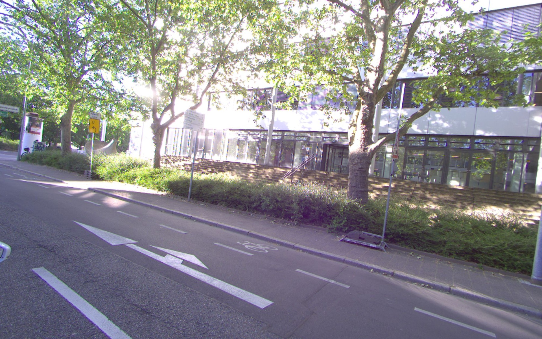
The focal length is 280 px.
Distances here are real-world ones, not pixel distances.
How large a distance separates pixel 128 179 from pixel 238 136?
1441 cm

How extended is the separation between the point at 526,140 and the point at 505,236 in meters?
13.3

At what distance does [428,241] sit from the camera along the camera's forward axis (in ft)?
23.5

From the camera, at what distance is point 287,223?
29.7 ft

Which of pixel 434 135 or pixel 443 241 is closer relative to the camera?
pixel 443 241

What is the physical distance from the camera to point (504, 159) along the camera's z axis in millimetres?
22959

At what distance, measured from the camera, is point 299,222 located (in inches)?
349

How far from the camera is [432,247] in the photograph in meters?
7.12

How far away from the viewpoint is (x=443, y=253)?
693 cm

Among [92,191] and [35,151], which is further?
[35,151]

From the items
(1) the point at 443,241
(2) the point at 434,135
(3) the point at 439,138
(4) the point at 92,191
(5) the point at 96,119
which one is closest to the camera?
(1) the point at 443,241

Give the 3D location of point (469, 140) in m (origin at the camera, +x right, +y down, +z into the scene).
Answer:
(12.73, -2.24, 17.93)

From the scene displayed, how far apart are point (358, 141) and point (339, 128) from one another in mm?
13527

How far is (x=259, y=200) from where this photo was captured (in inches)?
386

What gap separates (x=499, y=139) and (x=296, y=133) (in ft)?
44.9

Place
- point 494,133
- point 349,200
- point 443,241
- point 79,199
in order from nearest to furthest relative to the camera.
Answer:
point 443,241 < point 349,200 < point 79,199 < point 494,133

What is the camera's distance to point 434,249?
23.1ft

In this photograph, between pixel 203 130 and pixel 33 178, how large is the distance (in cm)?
916

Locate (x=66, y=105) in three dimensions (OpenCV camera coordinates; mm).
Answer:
(-14068, -4712, 19021)

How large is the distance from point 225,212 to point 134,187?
248 inches

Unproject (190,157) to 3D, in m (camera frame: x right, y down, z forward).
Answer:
(-7.31, -1.70, 24.78)

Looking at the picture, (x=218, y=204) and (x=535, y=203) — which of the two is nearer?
(x=218, y=204)

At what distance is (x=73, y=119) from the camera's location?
75.7 ft
